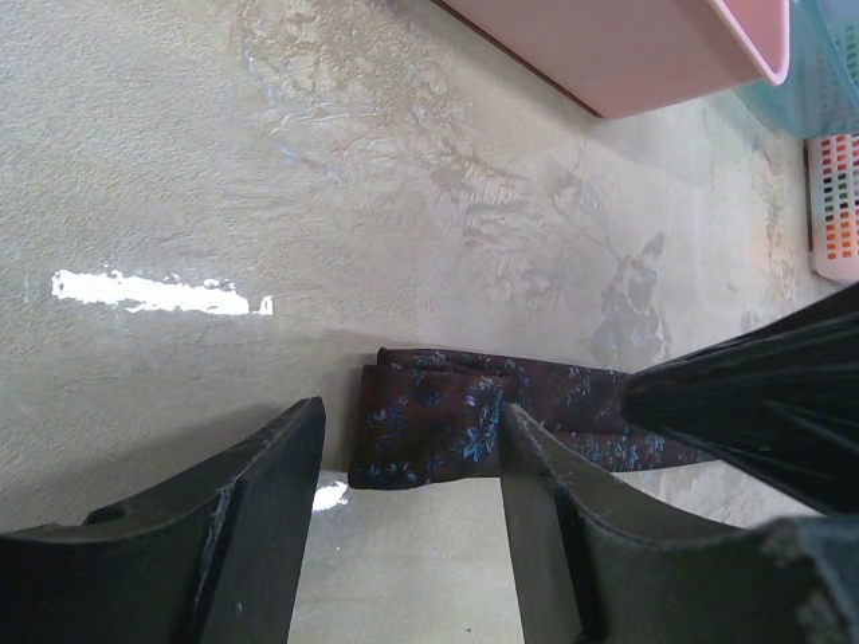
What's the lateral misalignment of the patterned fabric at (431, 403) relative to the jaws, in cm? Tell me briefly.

From here, 0.6 cm right.

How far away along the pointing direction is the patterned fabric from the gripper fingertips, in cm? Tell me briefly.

Roughly 1.0 cm.

